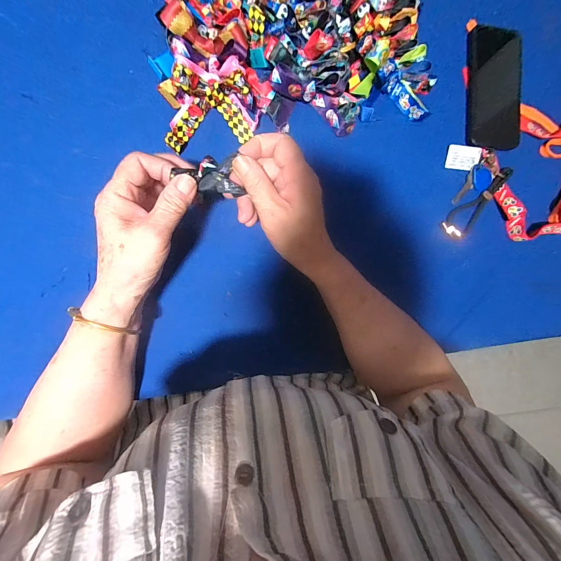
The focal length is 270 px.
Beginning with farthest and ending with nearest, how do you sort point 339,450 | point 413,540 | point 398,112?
point 398,112, point 339,450, point 413,540

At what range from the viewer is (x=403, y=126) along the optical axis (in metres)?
0.37

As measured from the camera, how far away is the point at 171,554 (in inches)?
5.58

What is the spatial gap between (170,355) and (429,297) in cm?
36.1

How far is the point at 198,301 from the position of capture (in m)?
0.34

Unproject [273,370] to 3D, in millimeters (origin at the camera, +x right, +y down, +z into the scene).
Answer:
(-9, 116, 345)

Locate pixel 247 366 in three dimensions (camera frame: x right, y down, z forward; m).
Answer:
(-0.042, 0.110, 0.342)

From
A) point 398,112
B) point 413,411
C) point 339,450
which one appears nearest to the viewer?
point 339,450

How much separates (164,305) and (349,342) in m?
0.23

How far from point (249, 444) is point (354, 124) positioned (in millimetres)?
386

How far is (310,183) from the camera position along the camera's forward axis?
0.25 meters

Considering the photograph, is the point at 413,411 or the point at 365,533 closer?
the point at 365,533

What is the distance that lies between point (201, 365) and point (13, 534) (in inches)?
7.44

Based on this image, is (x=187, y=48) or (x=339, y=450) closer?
(x=339, y=450)

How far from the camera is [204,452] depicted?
0.604ft

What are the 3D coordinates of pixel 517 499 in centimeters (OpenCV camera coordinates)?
(15.5, 14.4, 17.7)

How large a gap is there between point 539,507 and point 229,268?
32.6 cm

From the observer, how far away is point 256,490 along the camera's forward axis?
6.97 inches

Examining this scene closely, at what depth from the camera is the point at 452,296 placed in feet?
1.30

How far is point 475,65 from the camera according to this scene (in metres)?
0.39

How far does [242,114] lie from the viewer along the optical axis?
332 mm

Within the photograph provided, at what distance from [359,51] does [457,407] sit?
410mm

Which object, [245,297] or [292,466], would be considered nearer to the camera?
[292,466]
